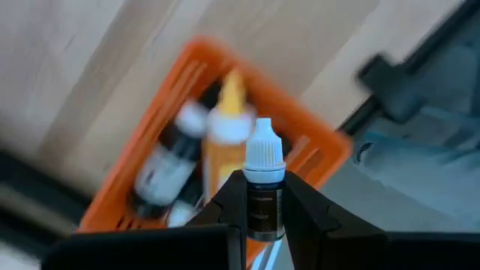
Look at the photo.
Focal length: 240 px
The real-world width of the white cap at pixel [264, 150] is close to 14 mm.
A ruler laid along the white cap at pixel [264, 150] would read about 25 mm.
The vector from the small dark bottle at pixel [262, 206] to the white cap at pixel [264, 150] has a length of 21 mm.
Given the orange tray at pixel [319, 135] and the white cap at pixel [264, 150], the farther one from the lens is the orange tray.
